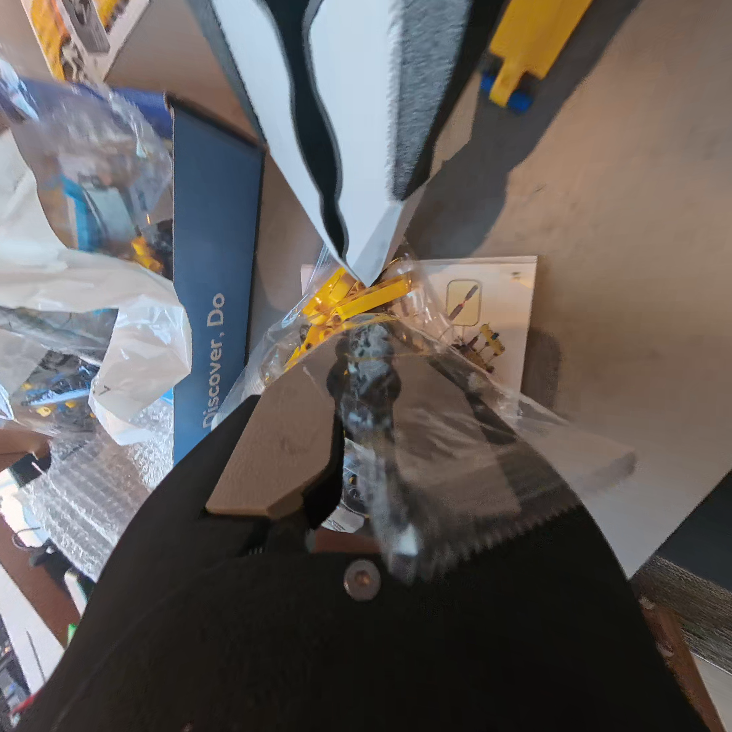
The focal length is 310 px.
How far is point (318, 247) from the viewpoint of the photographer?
17.9 cm

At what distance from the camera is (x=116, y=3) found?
0.197 m

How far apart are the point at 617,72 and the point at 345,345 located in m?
0.137

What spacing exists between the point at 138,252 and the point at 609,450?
0.284 m

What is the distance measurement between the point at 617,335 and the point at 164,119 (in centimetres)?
22.0

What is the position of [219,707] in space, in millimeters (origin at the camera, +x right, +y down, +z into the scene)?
(-18, 42, 38)

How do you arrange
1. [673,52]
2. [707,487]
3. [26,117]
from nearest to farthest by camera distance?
[673,52] < [707,487] < [26,117]

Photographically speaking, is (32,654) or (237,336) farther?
(32,654)

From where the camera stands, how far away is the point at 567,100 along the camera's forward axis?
0.383 feet

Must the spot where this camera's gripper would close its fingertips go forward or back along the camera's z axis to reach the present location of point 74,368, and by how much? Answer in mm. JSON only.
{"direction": "forward", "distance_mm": 100}

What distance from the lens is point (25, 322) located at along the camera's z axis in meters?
0.130

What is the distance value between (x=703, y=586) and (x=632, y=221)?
1.070 metres

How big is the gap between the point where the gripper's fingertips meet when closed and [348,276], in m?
0.033

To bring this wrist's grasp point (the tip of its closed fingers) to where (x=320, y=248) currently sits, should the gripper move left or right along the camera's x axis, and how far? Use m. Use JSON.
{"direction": "left", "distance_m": 0.026}

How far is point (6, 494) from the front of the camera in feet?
7.569

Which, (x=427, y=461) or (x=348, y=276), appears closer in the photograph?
(x=427, y=461)

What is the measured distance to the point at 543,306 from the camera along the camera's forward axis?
137 mm

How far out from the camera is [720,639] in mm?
725

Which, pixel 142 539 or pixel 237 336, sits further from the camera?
pixel 237 336

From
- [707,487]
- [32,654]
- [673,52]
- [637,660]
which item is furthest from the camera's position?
[32,654]

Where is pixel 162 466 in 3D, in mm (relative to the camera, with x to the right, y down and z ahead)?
(-182, 90, 275)

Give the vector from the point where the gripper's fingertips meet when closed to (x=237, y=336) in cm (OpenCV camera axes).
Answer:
(-8.7, -0.5, 5.6)

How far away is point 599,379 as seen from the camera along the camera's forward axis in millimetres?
135

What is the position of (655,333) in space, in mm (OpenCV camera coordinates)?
(116, -13, 123)

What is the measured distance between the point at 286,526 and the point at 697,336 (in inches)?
6.26

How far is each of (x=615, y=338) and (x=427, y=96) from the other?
122 mm

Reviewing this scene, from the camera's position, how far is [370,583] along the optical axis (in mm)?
52
